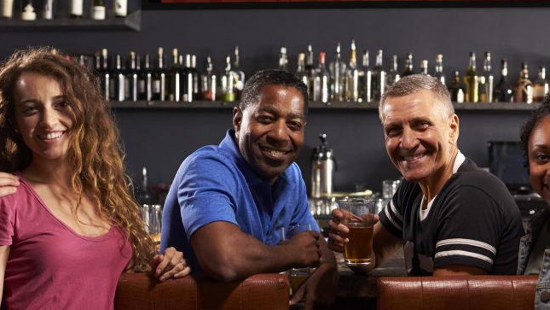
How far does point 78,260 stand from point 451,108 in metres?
1.09

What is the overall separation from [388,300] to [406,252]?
1.68 feet

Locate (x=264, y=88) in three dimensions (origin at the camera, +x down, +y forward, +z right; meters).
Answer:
(-0.20, 2.22, -0.03)

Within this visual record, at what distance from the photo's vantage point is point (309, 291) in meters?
2.09

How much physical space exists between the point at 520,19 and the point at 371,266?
9.93 ft

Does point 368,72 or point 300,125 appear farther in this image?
point 368,72

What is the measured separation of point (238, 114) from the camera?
7.56ft

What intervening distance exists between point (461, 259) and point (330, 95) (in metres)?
2.98

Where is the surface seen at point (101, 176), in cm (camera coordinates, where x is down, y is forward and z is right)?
(5, 194, -44)

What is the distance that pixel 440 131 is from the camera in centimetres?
207

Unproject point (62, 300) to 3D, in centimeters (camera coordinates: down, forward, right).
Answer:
(32, 172, -47)

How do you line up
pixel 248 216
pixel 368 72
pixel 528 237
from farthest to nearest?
pixel 368 72 > pixel 248 216 > pixel 528 237

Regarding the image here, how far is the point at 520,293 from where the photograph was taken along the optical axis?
1.67 m

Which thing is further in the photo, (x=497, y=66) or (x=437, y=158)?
(x=497, y=66)

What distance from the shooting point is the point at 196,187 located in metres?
2.05

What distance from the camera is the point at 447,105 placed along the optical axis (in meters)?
2.12

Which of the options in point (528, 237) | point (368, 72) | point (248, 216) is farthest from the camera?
point (368, 72)

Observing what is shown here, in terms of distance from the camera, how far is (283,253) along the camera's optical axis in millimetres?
2032

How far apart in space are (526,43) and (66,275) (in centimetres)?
378

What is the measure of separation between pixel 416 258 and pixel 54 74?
1076 millimetres

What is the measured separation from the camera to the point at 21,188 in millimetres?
1761

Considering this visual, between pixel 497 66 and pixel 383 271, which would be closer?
pixel 383 271

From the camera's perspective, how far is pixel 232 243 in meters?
1.89
